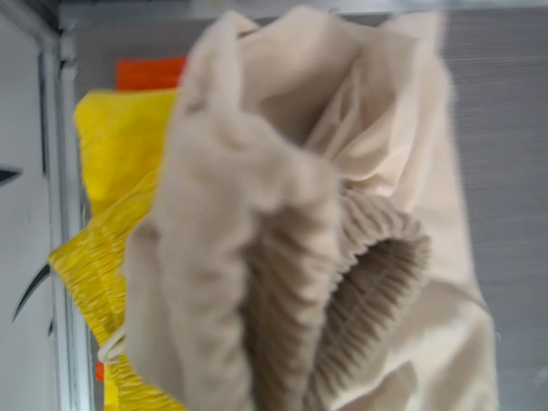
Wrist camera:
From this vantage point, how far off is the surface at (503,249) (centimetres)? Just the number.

27.6

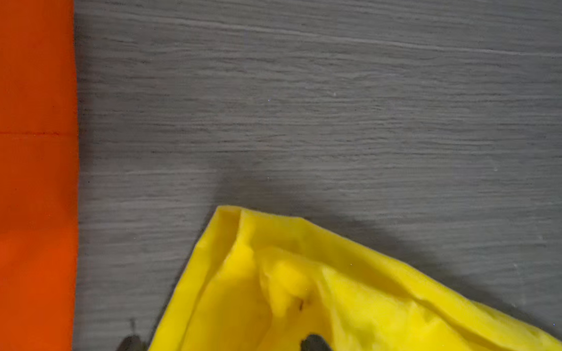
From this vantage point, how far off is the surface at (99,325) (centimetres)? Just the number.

14.0

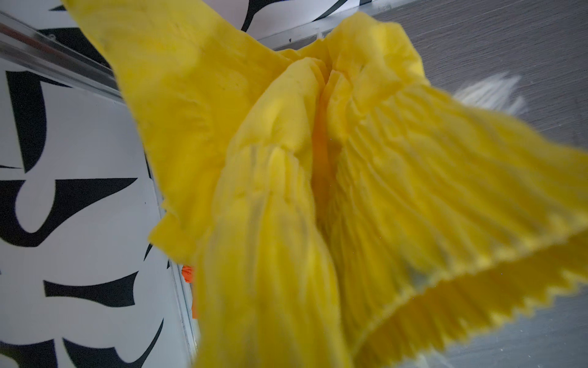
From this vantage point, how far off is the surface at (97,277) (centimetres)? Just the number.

27.4

